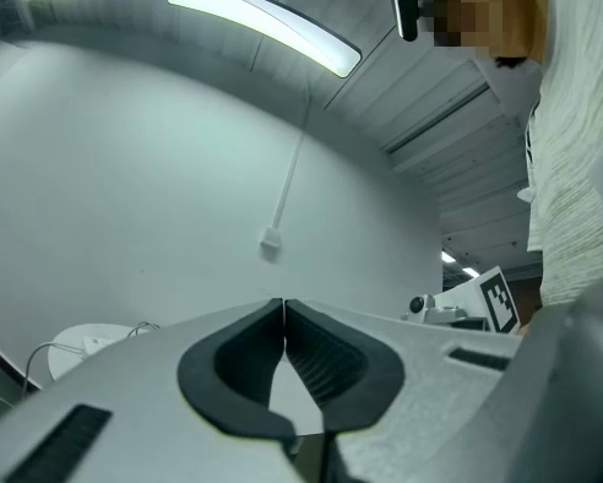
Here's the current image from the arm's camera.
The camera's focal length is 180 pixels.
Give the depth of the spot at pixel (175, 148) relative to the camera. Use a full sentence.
The spot at pixel (175, 148) is at a depth of 0.777 metres.
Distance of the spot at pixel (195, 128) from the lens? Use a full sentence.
The picture puts the spot at pixel (195, 128) at a depth of 0.838 metres.
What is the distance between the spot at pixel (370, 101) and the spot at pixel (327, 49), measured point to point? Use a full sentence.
The distance separating the spot at pixel (370, 101) and the spot at pixel (327, 49) is roughly 0.720 metres.
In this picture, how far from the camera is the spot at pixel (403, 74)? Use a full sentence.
Along the camera's viewing axis, the spot at pixel (403, 74) is 0.938 metres out.
